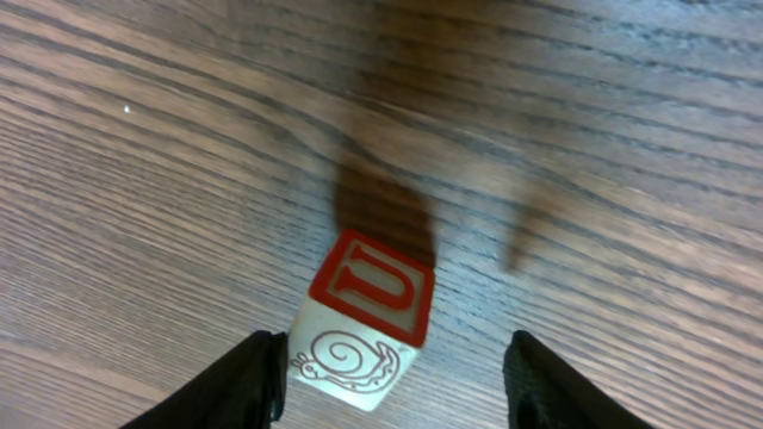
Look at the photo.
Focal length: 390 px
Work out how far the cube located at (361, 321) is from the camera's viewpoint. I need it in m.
0.091m
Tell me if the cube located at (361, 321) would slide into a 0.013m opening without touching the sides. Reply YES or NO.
NO
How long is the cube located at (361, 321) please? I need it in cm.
4.1cm
